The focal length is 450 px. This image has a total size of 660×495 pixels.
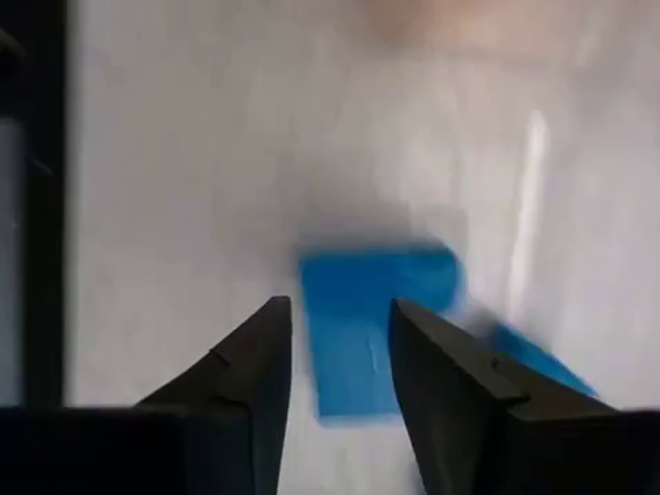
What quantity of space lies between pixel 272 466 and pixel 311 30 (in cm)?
15.8

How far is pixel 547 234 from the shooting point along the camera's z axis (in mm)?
188

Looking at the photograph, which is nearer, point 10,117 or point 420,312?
point 420,312

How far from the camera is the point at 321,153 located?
0.599 feet

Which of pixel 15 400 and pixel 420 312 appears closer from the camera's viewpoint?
pixel 420 312

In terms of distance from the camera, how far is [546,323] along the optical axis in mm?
193

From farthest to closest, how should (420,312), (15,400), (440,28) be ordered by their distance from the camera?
(15,400), (440,28), (420,312)

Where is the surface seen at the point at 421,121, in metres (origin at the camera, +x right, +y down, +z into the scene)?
(0.036, -0.050, 0.181)

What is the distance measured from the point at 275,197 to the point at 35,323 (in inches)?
4.96

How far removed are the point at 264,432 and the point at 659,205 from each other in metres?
0.188

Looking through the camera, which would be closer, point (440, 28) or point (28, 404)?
point (440, 28)

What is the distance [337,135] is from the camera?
0.596 ft

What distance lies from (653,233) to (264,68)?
17.0 centimetres

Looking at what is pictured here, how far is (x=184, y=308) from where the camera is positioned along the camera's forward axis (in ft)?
0.632

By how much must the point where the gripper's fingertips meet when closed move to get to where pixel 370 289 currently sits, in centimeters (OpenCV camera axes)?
(1.3, -0.2, 6.8)

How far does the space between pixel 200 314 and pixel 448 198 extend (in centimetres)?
11.7

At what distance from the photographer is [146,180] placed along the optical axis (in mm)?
184

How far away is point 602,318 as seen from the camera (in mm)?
193

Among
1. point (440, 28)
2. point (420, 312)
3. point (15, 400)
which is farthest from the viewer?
point (15, 400)

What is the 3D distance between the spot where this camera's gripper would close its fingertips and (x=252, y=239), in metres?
0.089

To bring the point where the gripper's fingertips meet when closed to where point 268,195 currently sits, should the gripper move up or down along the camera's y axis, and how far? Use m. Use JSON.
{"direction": "up", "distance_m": 0.040}

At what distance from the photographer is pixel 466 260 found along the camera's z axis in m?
0.189

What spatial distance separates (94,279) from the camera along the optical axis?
0.191 meters

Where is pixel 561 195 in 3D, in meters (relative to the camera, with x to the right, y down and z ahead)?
(0.093, -0.021, 0.185)

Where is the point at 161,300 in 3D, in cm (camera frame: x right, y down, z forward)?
(-7.5, 2.3, 19.2)

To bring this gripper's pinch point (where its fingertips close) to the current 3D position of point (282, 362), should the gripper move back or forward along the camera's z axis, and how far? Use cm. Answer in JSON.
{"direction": "back", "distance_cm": 2.5}

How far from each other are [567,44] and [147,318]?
20.5 centimetres
